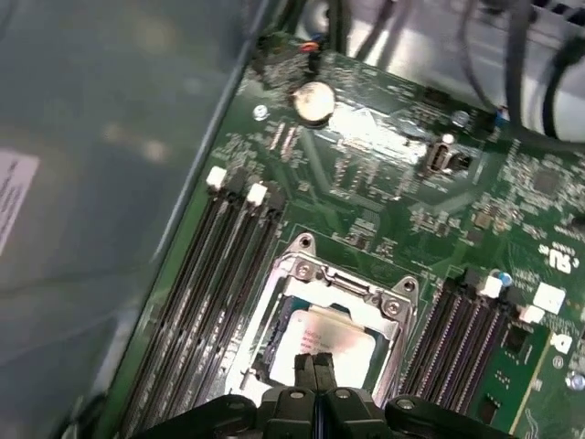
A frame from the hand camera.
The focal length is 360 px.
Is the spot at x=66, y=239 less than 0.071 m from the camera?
No

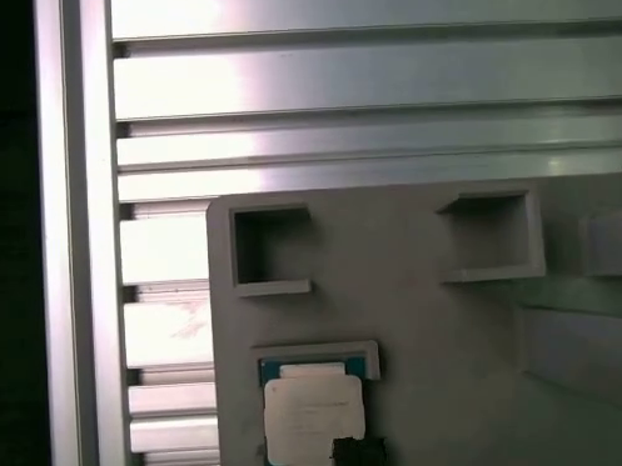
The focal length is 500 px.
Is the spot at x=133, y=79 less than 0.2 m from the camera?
No

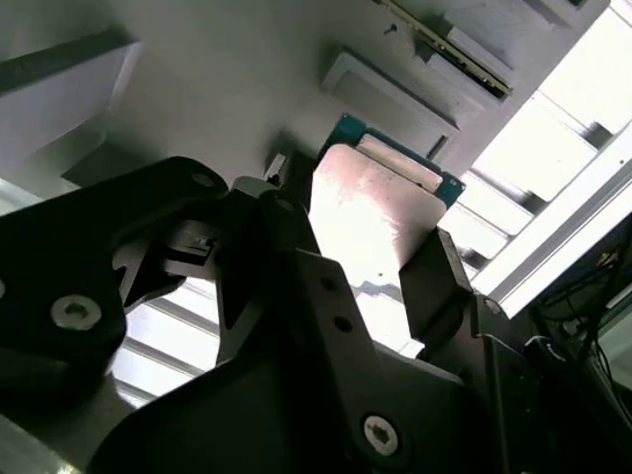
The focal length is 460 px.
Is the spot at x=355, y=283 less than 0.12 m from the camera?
No

